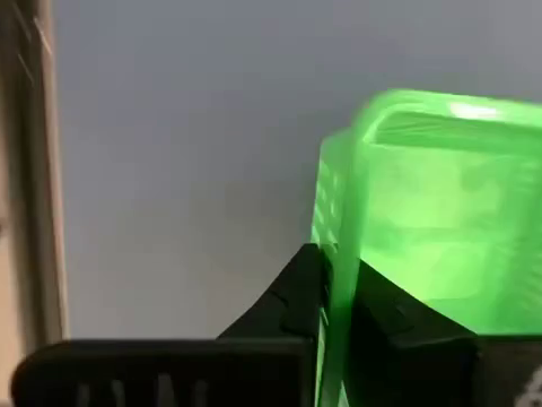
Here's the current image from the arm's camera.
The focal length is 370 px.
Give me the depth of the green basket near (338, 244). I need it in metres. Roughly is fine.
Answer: ~0.08 metres
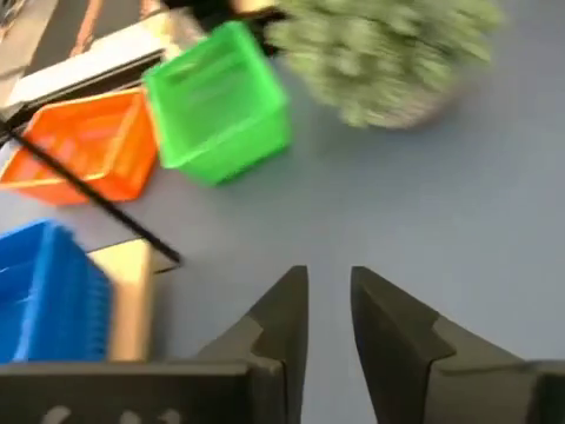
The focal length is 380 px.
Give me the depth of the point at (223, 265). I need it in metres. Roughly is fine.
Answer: ~0.31 metres
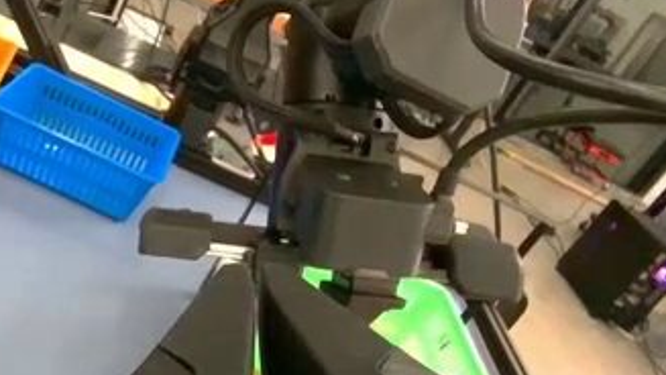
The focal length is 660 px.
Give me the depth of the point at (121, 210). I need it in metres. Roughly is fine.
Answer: ~0.54 metres
